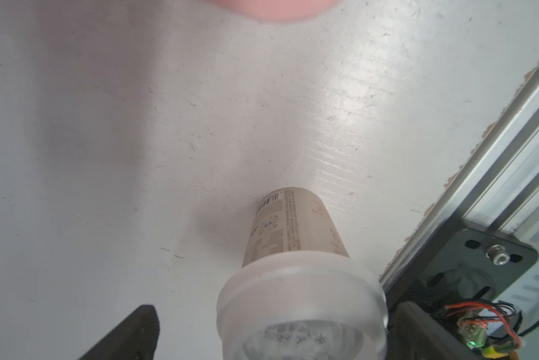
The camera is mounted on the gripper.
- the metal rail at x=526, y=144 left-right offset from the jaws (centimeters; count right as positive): 15
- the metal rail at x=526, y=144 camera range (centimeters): 14
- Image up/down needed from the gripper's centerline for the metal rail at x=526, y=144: up
